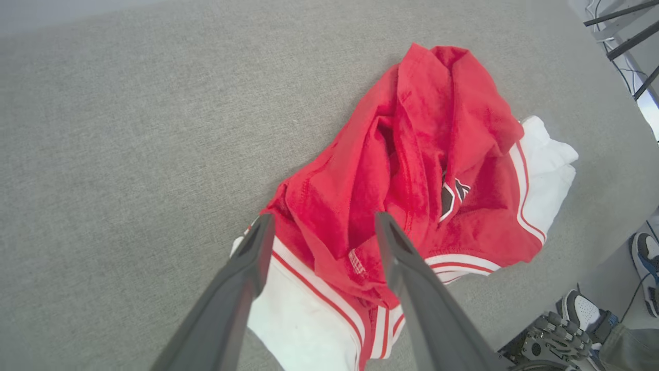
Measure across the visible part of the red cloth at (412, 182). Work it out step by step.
True size ~ 19.2 cm
Endpoints: (349, 120), (492, 261)
Apparent size = sqrt((492 - 349)**2 + (261 - 120)**2) = 201 px
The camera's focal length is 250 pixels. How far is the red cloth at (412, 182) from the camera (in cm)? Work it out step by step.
Depth = focal length * true size / apparent size = 250 * 19.2 / 201 = 23.9 cm
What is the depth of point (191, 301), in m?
0.194
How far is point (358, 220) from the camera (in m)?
0.194
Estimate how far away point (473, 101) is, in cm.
22.6
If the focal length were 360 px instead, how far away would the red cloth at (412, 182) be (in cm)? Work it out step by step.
Depth = focal length * true size / apparent size = 360 * 19.2 / 201 = 34.4 cm
